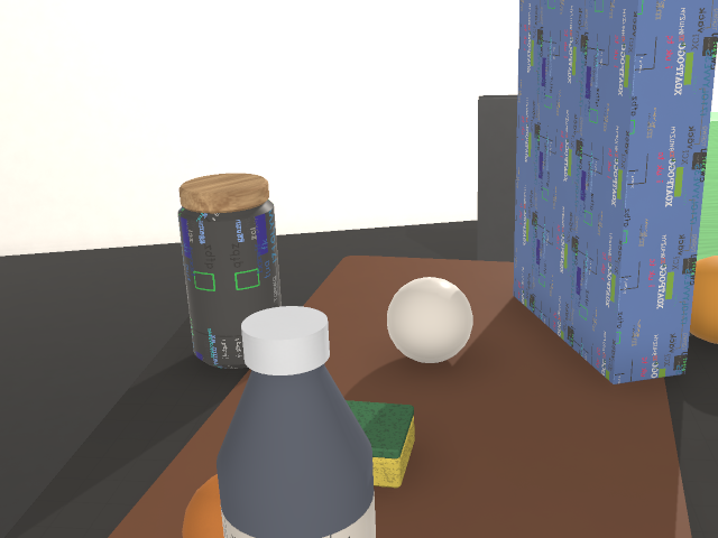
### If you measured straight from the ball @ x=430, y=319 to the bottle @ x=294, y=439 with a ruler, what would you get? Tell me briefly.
distance from the ball @ x=430, y=319 to the bottle @ x=294, y=439 is roughly 331 mm

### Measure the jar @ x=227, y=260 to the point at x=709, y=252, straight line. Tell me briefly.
The straight-line distance between the jar @ x=227, y=260 and the point at x=709, y=252 is 2121 mm.

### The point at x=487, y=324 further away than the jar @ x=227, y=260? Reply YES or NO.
YES

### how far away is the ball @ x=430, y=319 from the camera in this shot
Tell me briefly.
From where the picture was taken, the ball @ x=430, y=319 is about 607 mm away.

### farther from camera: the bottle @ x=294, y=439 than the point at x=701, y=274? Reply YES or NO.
NO

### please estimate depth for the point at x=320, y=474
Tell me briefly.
The range from the camera to the point at x=320, y=474 is 286 mm.

